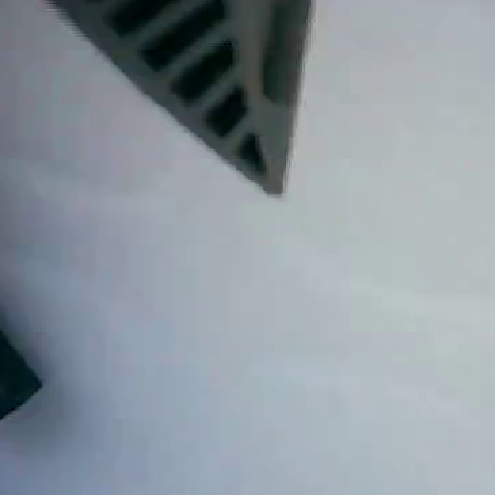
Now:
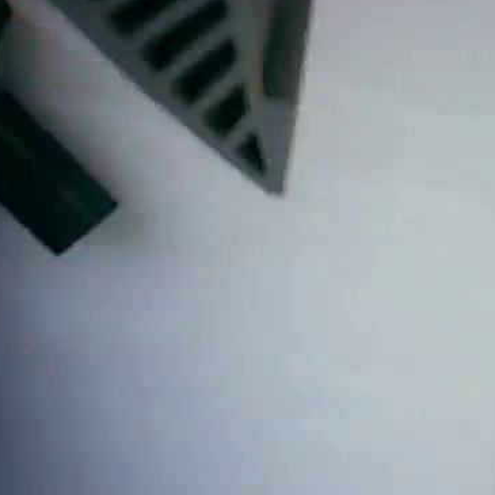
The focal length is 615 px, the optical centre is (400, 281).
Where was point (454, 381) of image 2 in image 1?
[483, 274]
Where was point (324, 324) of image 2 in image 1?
[337, 199]
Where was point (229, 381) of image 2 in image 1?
[226, 260]
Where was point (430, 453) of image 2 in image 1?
[450, 353]
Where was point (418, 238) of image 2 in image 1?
[453, 97]
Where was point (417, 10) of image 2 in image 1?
out of view
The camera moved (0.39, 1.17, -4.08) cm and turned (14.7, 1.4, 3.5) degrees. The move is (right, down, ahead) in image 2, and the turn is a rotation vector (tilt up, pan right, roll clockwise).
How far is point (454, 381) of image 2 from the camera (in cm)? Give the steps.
Match in image 1: (483, 274)
Lens distortion: small
Corrected for the turn = (483, 274) rotated by (-14.7, -1.4, -3.5) degrees = (474, 430)
Parallax in y = 430 - 381 = 49 px
Pixels from centre = 430 - 281 = 149 px
Depth = (focal length * move down - pixels from centre * move ahead) / parallax = (615 * 1.17 - 149 * (-4.08)) / 49 = (719.55 - (-607.92)) / 49 = 1327.47 / 49 = 27.1 cm
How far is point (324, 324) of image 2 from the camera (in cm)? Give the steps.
Match in image 1: (337, 199)
Lens distortion: small
Corrected for the turn = (337, 199) rotated by (-14.7, -1.4, -3.5) degrees = (322, 362)
Parallax in y = 362 - 324 = 38 px
Pixels from centre = 362 - 281 = 81 px
Depth = (focal length * move down - pixels from centre * move ahead) / parallax = (615 * 1.17 - 81 * (-4.08)) / 38 = (719.55 - (-330.48)) / 38 = 1050.03 / 38 = 27.6 cm
